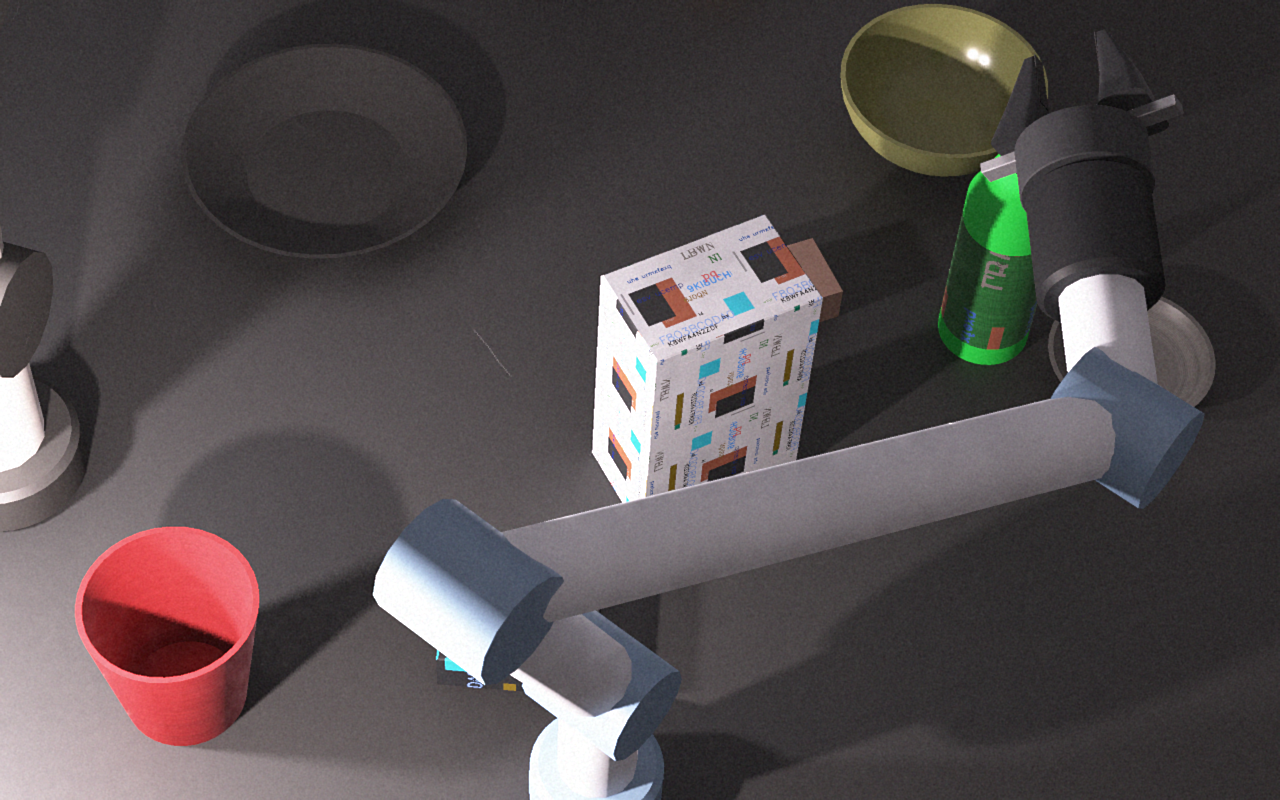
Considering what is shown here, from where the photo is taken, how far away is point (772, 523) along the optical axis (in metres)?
1.047

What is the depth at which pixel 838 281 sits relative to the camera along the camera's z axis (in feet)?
4.979

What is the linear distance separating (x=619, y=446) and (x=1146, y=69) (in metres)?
0.481

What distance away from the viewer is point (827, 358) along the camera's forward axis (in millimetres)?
1484

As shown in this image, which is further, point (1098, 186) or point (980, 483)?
point (1098, 186)

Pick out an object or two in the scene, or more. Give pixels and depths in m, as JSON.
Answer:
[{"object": "box", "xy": [703, 361], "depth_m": 1.295}, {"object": "plate", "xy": [324, 151], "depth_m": 1.555}]

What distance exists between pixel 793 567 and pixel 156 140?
48.6 centimetres

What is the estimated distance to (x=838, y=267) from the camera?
1.524 meters

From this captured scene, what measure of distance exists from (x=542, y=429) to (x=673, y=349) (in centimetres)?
18.7

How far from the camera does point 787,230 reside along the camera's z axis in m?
1.539

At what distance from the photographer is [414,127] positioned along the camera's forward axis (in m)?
1.562

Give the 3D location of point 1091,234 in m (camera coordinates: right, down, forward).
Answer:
(0.208, -0.076, 1.167)

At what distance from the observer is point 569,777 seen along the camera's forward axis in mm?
1268

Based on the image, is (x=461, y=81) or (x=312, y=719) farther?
(x=461, y=81)

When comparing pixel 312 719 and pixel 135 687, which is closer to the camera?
pixel 135 687

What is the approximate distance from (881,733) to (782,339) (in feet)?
0.711

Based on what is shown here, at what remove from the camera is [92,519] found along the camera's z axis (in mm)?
1397

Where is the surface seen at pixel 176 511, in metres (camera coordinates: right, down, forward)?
(-0.257, 0.062, 1.403)
